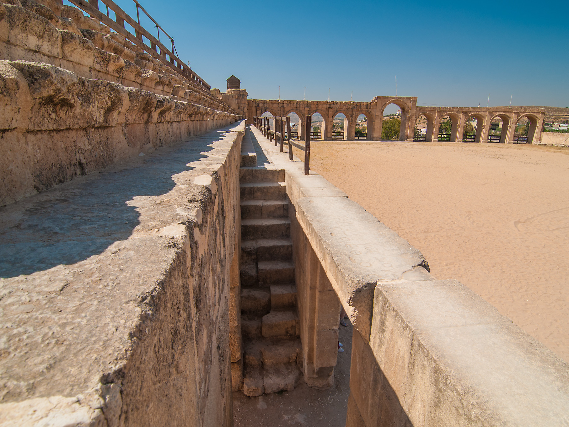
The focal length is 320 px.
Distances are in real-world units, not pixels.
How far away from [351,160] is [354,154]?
8.91 feet

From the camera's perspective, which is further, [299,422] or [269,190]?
[269,190]

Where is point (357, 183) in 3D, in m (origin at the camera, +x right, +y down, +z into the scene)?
(2.79, -1.13, 12.16)

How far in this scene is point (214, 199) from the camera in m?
1.68

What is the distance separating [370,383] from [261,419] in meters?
2.63

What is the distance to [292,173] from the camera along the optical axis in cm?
505

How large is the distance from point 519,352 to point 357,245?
1.12m

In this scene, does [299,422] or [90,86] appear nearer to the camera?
[90,86]

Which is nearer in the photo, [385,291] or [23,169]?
[23,169]

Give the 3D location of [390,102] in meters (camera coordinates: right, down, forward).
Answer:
(9.58, -10.08, 29.00)

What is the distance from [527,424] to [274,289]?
4000 millimetres

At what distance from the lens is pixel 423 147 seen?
24940mm

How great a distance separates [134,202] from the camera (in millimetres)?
1290

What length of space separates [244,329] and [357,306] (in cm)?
318

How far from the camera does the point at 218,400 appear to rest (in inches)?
71.0

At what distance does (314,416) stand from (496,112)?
33.1m

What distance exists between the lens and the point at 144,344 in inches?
23.1

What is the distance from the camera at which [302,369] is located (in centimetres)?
458

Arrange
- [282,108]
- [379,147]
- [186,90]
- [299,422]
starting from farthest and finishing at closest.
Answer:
[282,108]
[379,147]
[186,90]
[299,422]

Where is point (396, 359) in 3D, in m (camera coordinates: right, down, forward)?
(0.55, 0.71, 1.57)

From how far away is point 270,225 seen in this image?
4992mm

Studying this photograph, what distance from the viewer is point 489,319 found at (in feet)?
4.66

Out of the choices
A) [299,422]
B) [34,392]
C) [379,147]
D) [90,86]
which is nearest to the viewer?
[34,392]
